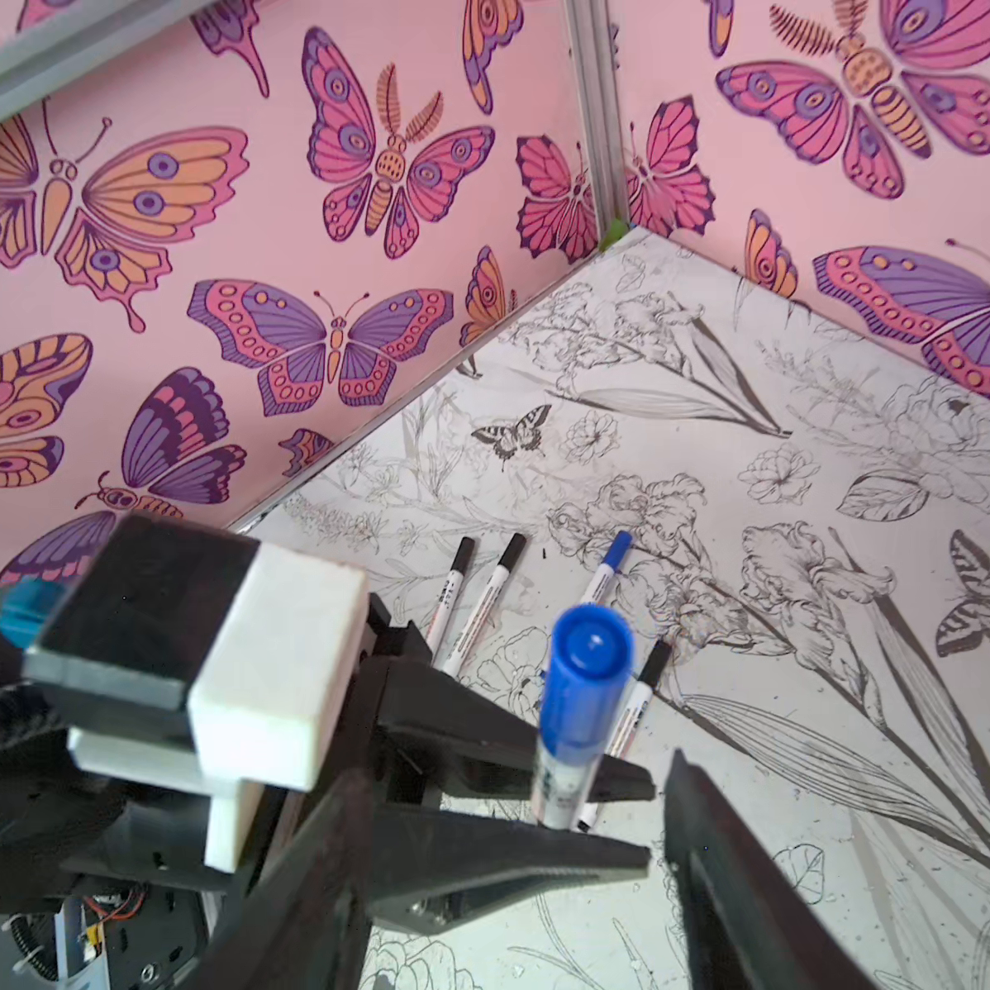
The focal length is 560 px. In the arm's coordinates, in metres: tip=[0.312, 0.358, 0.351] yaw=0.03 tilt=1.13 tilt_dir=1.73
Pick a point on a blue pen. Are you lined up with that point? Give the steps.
Blue pen: at (554, 782)
Spot straight below the gripper: (576, 846)
Offset right in the picture ≈ 0.002 m
Offset up in the picture ≈ 0.007 m
Picture right, in the arm's axes = (cos(yaw), sin(yaw)) = (cos(0.03), sin(0.03)) = (1.000, 0.030)
Picture up, in the arm's axes = (-sin(yaw), cos(yaw)) = (-0.030, 1.000)
Move = offset right × picture right + offset up × picture up = 0.002 × (1.000, 0.030) + 0.007 × (-0.030, 1.000) = (0.002, 0.007) m
Goal = tip + move = (0.312, 0.358) + (0.002, 0.007) = (0.314, 0.365) m
Length of the move = √(0.002² + 0.007²) = 0.007 m
Lined up (within 0.02 m)? 0.007 < 0.02, so yes
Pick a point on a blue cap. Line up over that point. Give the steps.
Blue cap: at (575, 687)
Spot straight below the gripper: (576, 846)
Offset right in the picture ≈ 0.015 m
Offset up in the picture ≈ 0.011 m
Picture right, in the arm's axes = (cos(yaw), sin(yaw)) = (cos(0.03), sin(0.03)) = (1.000, 0.030)
Picture up, in the arm's axes = (-sin(yaw), cos(yaw)) = (-0.030, 1.000)
Move = offset right × picture right + offset up × picture up = 0.015 × (1.000, 0.030) + 0.011 × (-0.030, 1.000) = (0.015, 0.011) m
Goal = tip + move = (0.312, 0.358) + (0.015, 0.011) = (0.327, 0.369) m
Length of the move = √(0.015² + 0.011²) = 0.019 m
Lined up to begin with (within 0.02 m)? 0.019 < 0.02, so yes
